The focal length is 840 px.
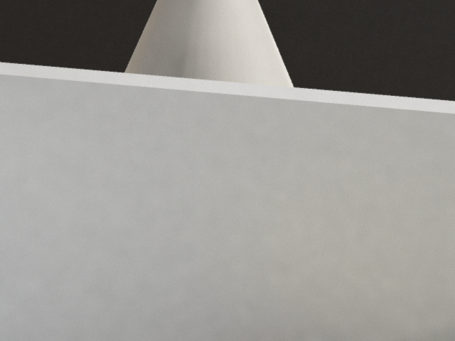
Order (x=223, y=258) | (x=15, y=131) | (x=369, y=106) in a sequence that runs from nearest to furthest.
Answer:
(x=369, y=106), (x=15, y=131), (x=223, y=258)

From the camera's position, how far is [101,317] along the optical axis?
1.186 ft

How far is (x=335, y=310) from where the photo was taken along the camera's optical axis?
0.34 meters

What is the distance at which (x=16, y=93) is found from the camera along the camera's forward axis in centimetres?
29.7

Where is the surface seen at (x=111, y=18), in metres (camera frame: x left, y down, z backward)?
(0.094, -0.122, -0.675)

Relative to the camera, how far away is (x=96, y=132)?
30.3 centimetres

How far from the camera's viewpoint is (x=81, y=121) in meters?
0.30

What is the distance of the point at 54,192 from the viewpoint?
0.32 metres

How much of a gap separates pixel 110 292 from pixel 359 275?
0.10 metres

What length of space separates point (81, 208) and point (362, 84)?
1.186ft

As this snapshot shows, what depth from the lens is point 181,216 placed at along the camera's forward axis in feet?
1.06

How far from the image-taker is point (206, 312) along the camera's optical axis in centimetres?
35.2

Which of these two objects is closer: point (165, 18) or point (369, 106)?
point (369, 106)

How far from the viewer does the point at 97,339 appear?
1.215 ft

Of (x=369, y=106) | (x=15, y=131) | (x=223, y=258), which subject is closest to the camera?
(x=369, y=106)

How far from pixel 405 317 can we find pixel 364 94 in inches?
4.05

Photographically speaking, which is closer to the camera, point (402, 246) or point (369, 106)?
point (369, 106)

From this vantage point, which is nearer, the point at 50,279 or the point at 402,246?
the point at 402,246

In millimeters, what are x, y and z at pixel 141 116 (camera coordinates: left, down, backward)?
(31, -19, -296)

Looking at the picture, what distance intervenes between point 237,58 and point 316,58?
1.098 ft

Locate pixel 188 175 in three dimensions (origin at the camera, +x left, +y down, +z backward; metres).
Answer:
(0.015, 0.002, -0.310)

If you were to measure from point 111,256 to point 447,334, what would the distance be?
0.14 meters
